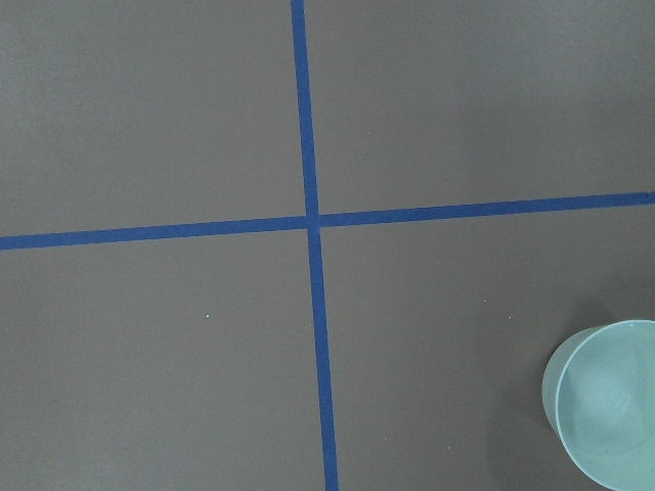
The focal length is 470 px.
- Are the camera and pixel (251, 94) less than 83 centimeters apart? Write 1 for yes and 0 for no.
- 1
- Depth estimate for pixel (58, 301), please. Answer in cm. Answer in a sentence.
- Pixel (58, 301) sits 37.0 centimeters from the camera.
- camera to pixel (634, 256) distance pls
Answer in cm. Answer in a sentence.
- The range from the camera to pixel (634, 256) is 38.1 centimeters.
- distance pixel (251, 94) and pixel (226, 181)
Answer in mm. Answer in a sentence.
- A string stretched from pixel (251, 94) to pixel (226, 181) would measure 72 millimeters.
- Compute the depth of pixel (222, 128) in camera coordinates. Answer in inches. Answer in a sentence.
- From where the picture was taken, pixel (222, 128) is about 14.8 inches away.
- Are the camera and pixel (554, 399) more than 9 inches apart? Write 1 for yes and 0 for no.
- 1
